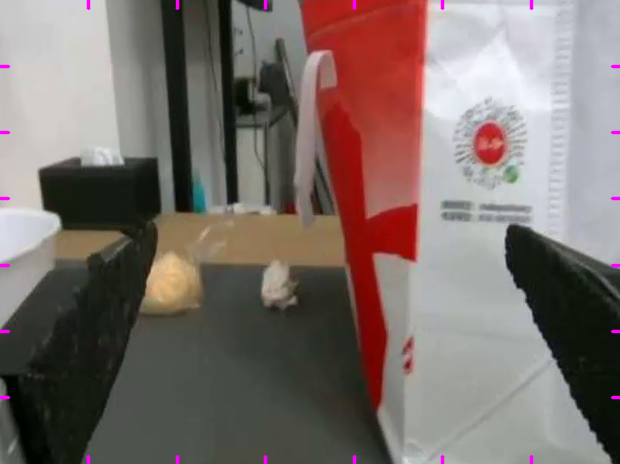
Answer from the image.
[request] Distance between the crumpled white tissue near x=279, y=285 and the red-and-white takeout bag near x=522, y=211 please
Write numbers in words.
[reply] thirty-two centimetres
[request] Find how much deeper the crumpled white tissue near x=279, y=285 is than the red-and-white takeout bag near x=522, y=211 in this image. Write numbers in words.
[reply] twenty-six centimetres
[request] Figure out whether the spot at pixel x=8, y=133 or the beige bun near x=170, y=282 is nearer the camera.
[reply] the beige bun near x=170, y=282
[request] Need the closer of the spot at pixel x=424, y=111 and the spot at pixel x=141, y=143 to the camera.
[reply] the spot at pixel x=424, y=111
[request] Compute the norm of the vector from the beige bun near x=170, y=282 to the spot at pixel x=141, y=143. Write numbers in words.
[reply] fifty-nine centimetres
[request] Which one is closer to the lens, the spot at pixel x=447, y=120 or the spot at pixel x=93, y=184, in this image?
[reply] the spot at pixel x=447, y=120
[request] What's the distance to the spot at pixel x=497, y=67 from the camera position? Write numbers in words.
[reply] twenty-seven centimetres
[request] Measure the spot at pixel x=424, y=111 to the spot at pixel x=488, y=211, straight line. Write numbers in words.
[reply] seven centimetres
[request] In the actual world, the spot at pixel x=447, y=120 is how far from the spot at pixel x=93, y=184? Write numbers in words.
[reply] seventy-three centimetres
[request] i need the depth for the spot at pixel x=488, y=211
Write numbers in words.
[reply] twenty-eight centimetres
